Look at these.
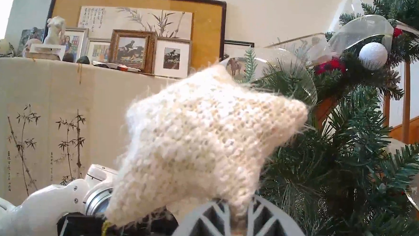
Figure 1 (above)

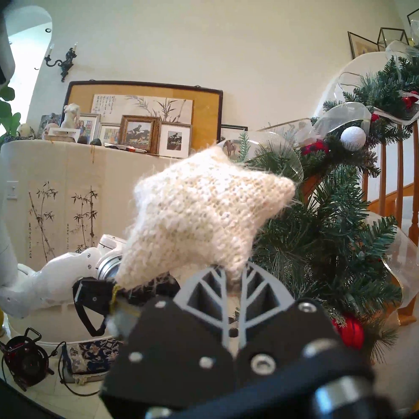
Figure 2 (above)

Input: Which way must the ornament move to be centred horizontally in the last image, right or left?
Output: Left.
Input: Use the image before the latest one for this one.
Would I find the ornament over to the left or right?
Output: Right.
